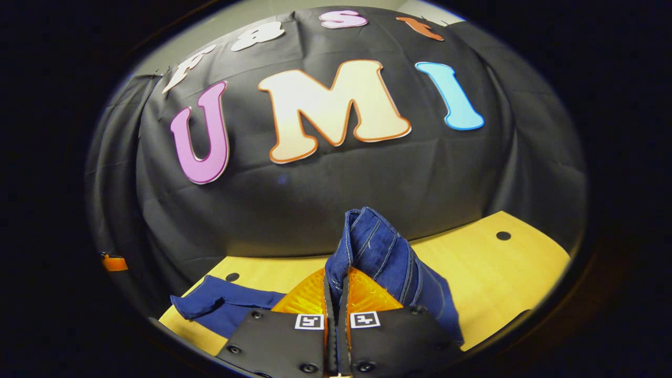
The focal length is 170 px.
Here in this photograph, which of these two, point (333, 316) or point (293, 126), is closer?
point (333, 316)

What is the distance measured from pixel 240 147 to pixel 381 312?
456 mm

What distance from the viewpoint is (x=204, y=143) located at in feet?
1.14

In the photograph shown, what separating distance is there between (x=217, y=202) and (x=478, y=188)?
2.711 feet

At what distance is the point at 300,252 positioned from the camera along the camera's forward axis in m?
0.47

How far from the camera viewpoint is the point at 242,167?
1.240 feet

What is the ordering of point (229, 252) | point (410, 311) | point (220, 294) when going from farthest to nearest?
point (229, 252) → point (220, 294) → point (410, 311)

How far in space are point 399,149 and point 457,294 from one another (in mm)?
402

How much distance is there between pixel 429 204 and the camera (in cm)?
41.5

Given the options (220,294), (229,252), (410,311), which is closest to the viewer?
(410,311)

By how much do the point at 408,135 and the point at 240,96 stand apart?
1.557 feet

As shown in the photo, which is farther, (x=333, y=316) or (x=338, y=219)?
(x=338, y=219)

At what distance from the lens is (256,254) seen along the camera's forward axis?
1.605 ft

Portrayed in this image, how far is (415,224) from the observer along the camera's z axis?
0.43m

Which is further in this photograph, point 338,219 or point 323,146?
point 338,219

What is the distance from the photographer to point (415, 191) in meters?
0.40

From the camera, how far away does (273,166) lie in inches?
14.99

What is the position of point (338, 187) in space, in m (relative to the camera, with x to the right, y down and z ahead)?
(0.003, -0.015, 0.400)

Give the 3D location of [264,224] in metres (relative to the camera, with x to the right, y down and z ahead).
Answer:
(-0.203, 0.099, 0.433)

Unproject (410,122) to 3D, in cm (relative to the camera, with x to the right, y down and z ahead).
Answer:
(18.9, -20.7, 36.5)

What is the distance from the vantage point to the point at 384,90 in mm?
352

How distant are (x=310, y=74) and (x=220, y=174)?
39.3 cm

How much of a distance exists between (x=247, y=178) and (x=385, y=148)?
35.4 cm
